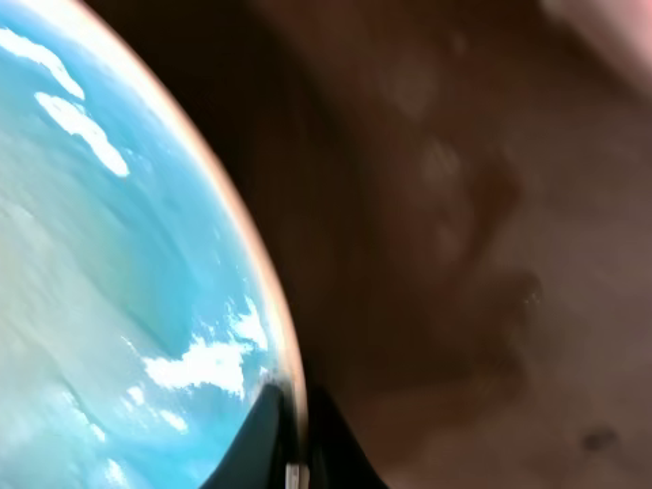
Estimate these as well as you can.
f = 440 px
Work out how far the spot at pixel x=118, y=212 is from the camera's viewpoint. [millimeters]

92 mm

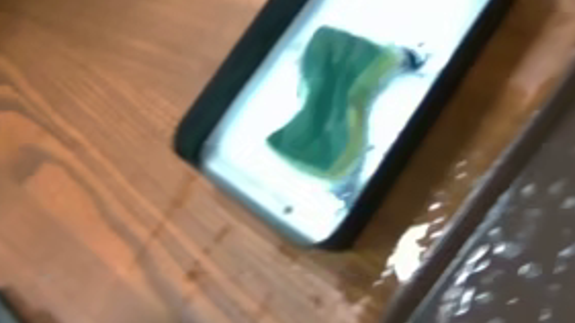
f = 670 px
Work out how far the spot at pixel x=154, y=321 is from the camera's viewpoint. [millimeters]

538 mm

